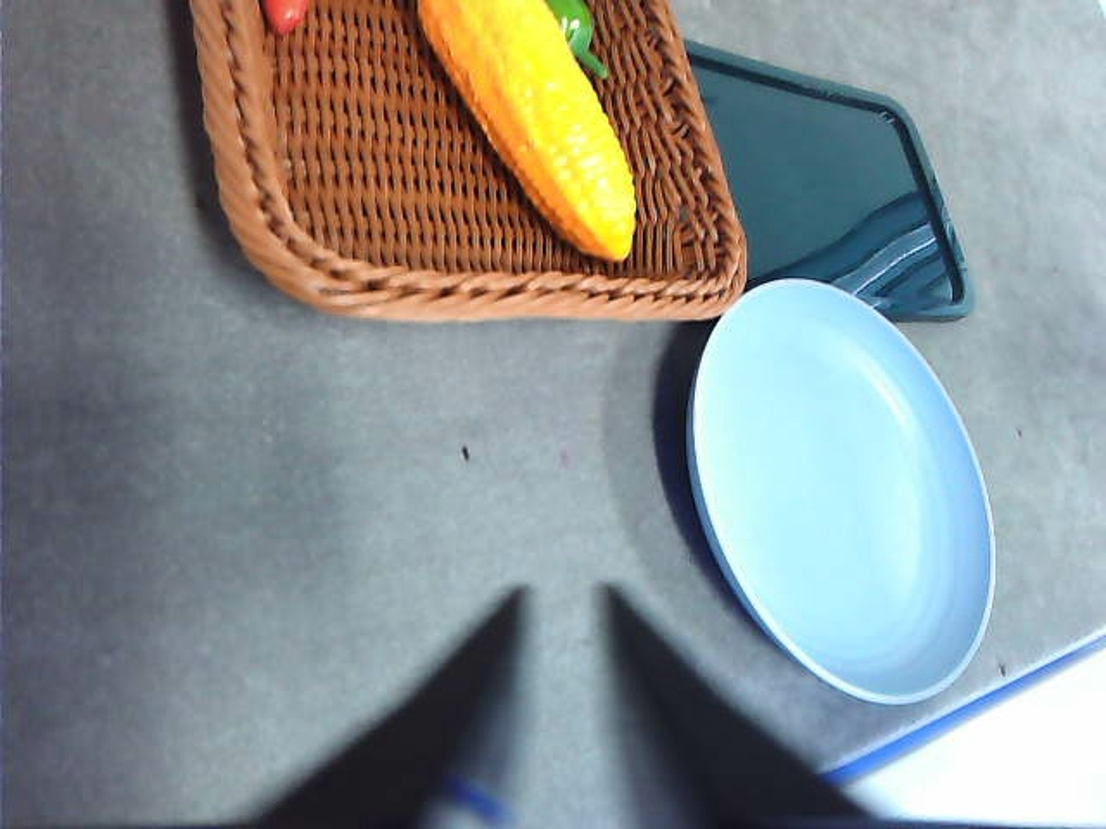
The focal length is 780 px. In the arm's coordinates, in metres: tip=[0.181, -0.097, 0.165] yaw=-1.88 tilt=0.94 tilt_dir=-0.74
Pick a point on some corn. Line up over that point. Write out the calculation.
Corn: pixel (505, 52)
Where the gripper would land: (325, 707)
Gap right in the picture ≈ 0.022 m
Gap up in the picture ≈ 0.228 m
Picture right, in the arm's axes = (cos(yaw), sin(yaw)) = (cos(-1.88), sin(-1.88)) = (-0.304, -0.953)
Picture up, in the arm's axes = (-sin(yaw), cos(yaw)) = (0.953, -0.304)
Move = gap right × picture right + gap up × picture up = 0.022 × (-0.304, -0.953) + 0.228 × (0.953, -0.304) = (0.211, -0.090) m
New position = tip + move = (0.181, -0.097) + (0.211, -0.090) = (0.392, -0.187) m
Distance to move = √(0.211² + (-0.090)²) = 0.229 m
Lined up before moving (within 0.02 m)? 0.229 ≥ 0.02, so no
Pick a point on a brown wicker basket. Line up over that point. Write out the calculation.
Brown wicker basket: pixel (367, 190)
Where the gripper would land: (325, 707)
Gap right in the picture ≈ -0.014 m (as if seen from straight overhead; perspective puts the point's pixel right of the landing spot)
Gap up in the picture ≈ 0.180 m
Picture right, in the arm's axes = (cos(yaw), sin(yaw)) = (cos(-1.88), sin(-1.88)) = (-0.304, -0.953)
Picture up, in the arm's axes = (-sin(yaw), cos(yaw)) = (0.953, -0.304)
Move = gap right × picture right + gap up × picture up = -0.014 × (-0.304, -0.953) + 0.180 × (0.953, -0.304) = (0.176, -0.041) m
New position = tip + move = (0.181, -0.097) + (0.176, -0.041) = (0.357, -0.138) m
Distance to move = √(0.176² + (-0.041)²) = 0.181 m
Lined up before moving (within 0.02 m)? 0.181 ≥ 0.02, so no
